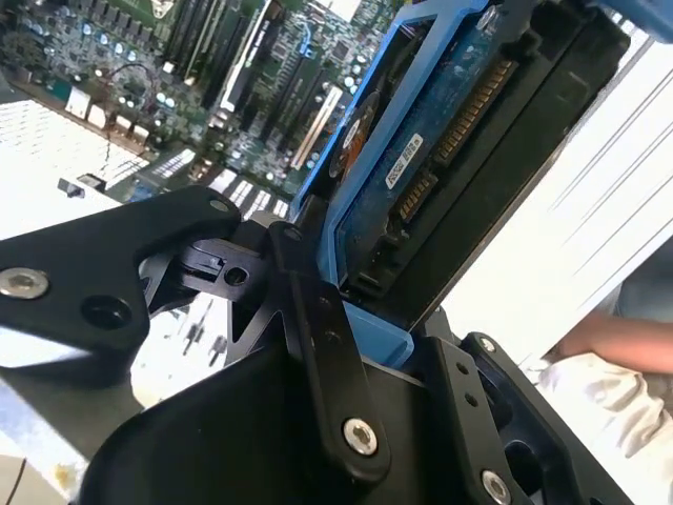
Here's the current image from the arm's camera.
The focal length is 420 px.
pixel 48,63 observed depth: 383 mm
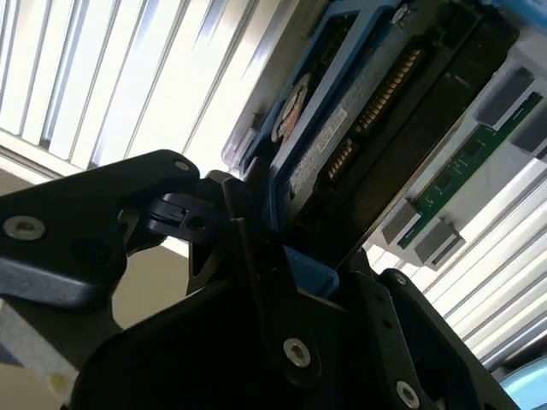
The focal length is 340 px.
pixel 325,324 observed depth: 84 mm
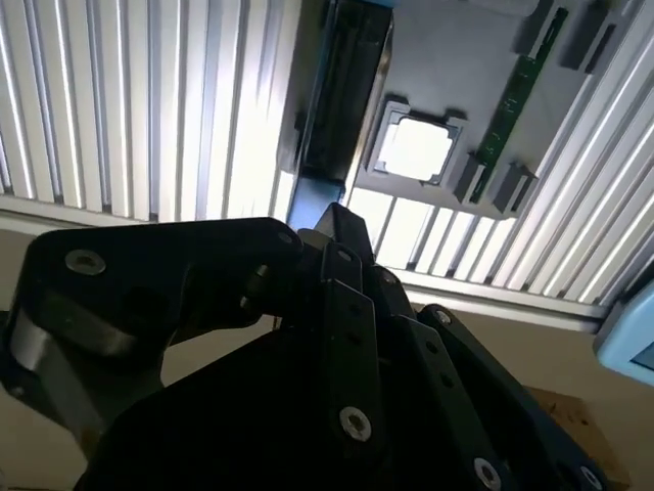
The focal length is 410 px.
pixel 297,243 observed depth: 109 mm
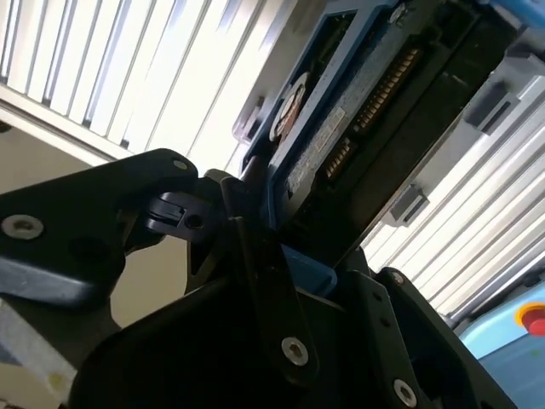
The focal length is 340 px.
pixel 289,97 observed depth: 176 mm
